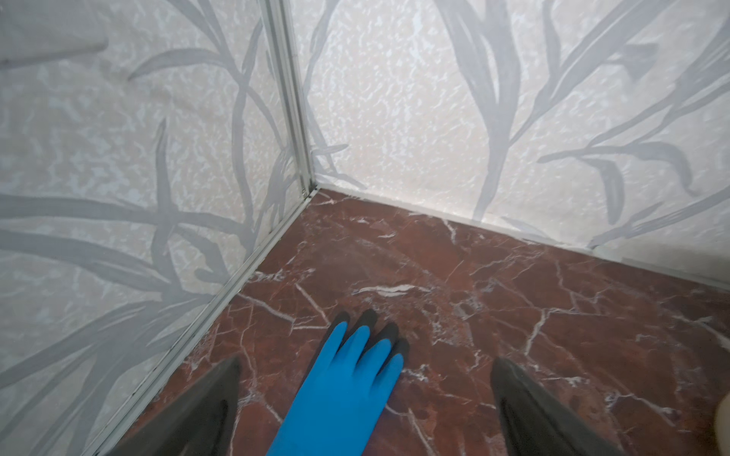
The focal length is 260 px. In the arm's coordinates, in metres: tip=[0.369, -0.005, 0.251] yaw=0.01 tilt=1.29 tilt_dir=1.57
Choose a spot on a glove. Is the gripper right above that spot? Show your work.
Glove: pixel (353, 371)
Spot straight below the gripper: below the image
Gap right in the image ≈ -0.009 m
Gap up in the image ≈ 0.075 m
Image right, in the arm's axes = (cos(yaw), sin(yaw)) = (cos(0.01), sin(0.01)) = (1.000, 0.010)
Image up, in the arm's axes = (-sin(yaw), cos(yaw)) = (-0.010, 1.000)
Move = gap right × image right + gap up × image up = -0.009 × (1.000, 0.010) + 0.075 × (-0.010, 1.000) = (-0.010, 0.075) m
Goal = tip + move = (0.369, -0.005) + (-0.010, 0.075) = (0.359, 0.070) m
Length of the move = √((-0.010)² + 0.075²) = 0.076 m
Lined up (within 0.02 m)? 0.076 ≥ 0.02, so no
